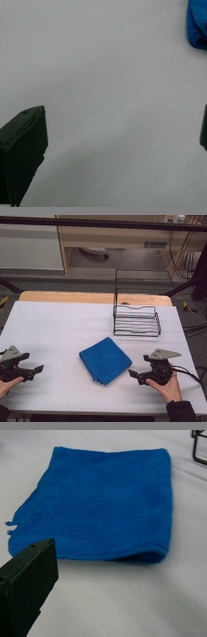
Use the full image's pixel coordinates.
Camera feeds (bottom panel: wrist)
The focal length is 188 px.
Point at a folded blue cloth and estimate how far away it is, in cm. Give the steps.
Pixel: (100, 503)
Edges: (23, 504), (172, 506)
Span in pixels = sqrt((172 - 23)**2 + (506 - 504)**2) = 149 px
True span ~ 16.2 cm
Distance from the camera = focal length * true span / span in pixels = 188 * 16.2 / 149 = 20.4 cm
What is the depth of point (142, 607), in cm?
14.2
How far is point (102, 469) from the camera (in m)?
0.233
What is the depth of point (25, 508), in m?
0.206
